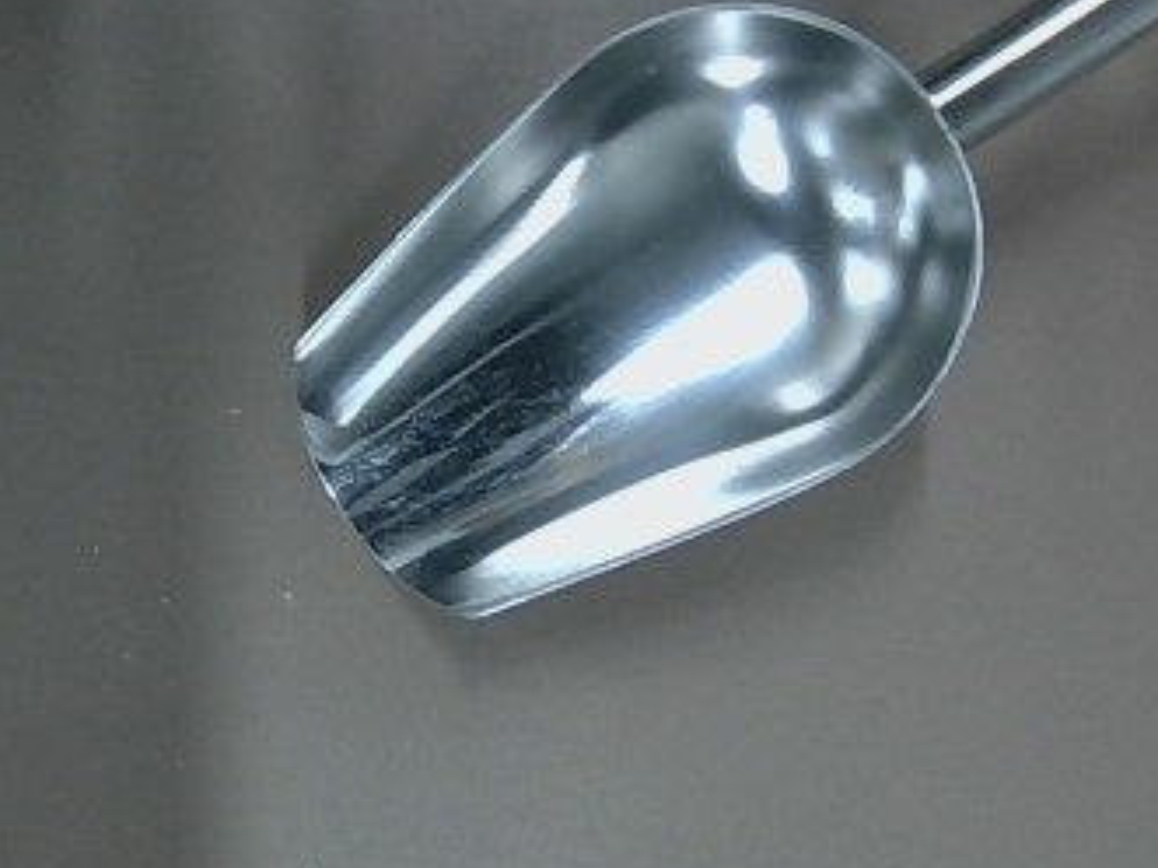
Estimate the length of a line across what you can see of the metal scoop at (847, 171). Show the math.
Real size ≈ 8.1 cm
Edge pixels: (696, 7), (972, 305)
Size in the image = √((972 − 696)² + (305 − 7)²) = 406 px
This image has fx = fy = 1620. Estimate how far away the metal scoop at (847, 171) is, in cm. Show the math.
Depth = focal length × real size / size in the image = 1620 × 8.1 / 406 = 32.3 cm
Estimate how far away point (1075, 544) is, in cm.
36.1
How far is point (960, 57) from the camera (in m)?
0.326
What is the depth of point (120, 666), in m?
0.358
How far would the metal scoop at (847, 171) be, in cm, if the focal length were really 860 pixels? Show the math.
Depth = focal length × real size / size in the image = 860 × 8.1 / 406 = 17.2 cm
